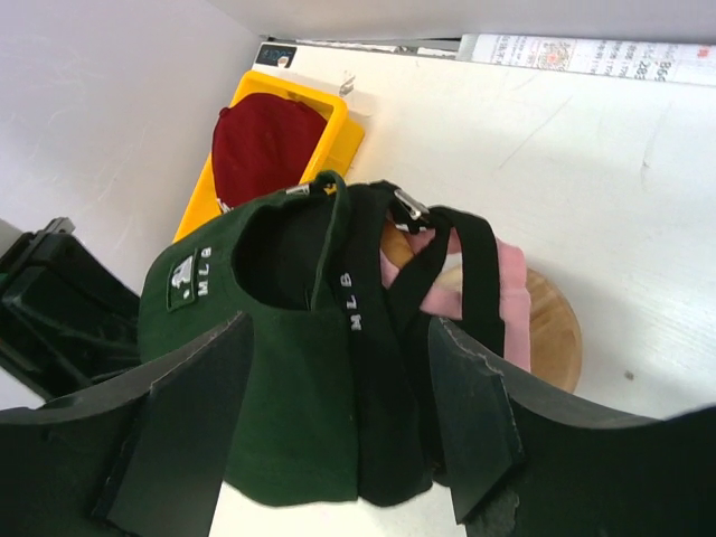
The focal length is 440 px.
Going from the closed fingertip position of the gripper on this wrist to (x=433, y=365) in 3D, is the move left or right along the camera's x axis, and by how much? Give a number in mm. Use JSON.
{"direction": "right", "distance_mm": 30}

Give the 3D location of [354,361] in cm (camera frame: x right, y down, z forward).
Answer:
(-0.2, 3.6, 18.0)

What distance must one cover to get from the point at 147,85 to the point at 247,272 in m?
0.665

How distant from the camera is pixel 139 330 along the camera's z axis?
208mm

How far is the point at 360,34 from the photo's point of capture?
1.962ft

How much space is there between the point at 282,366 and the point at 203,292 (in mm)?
48

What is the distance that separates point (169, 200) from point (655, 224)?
751mm

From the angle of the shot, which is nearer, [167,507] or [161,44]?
[167,507]

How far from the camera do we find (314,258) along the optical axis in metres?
0.190

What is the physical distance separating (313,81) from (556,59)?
0.347m

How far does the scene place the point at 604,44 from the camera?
0.382m

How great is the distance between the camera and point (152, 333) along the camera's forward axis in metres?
0.200

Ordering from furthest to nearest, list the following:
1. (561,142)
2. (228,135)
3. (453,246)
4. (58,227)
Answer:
(228,135)
(561,142)
(58,227)
(453,246)

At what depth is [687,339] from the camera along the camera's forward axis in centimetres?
30.1

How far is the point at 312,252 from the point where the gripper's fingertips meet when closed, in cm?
5.3

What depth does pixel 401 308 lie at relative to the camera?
0.185 m

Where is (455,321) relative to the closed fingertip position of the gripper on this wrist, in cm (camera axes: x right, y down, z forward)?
(4.9, 0.4, 4.4)

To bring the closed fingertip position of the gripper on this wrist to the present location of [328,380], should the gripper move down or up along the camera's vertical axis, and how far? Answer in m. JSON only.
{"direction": "down", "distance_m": 0.026}

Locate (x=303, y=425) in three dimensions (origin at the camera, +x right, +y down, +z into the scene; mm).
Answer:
(-23, 63, 182)

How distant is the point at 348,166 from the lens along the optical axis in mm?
547

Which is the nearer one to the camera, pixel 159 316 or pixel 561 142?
pixel 159 316

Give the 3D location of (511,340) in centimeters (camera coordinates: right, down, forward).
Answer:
(7.1, 3.0, 20.3)

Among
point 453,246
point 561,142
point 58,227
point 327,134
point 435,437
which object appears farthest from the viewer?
point 327,134

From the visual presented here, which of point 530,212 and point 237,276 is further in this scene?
point 530,212

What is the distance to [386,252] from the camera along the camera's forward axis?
0.642ft

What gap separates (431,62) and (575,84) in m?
0.175

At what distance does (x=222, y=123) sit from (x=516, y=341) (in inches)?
19.39
